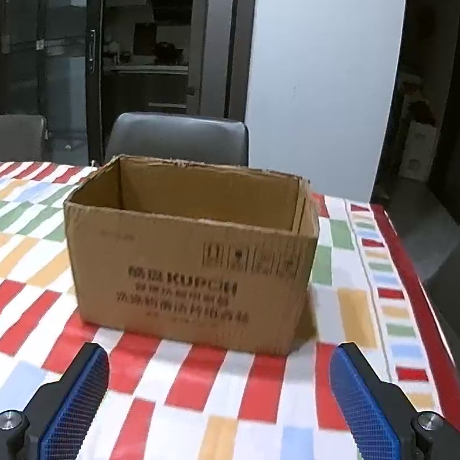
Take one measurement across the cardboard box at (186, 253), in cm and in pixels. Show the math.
True size ≈ 20.4 cm
Edges: (174, 338), (199, 163)
Apparent size = sqrt((199 - 174)^2 + (338 - 163)^2) = 177 px
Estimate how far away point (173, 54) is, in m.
3.410
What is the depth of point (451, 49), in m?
2.555
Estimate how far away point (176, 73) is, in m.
3.146
